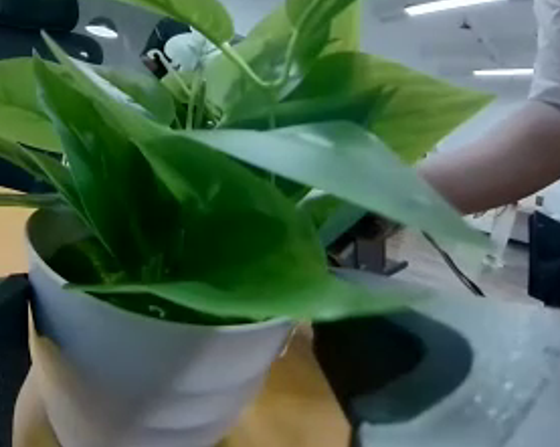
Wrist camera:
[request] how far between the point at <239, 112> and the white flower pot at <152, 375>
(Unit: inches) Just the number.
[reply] 3.6
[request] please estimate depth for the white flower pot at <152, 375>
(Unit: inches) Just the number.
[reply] 3.5
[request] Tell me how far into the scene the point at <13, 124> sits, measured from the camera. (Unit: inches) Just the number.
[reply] 3.0
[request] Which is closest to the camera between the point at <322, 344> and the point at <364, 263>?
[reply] point at <322, 344>
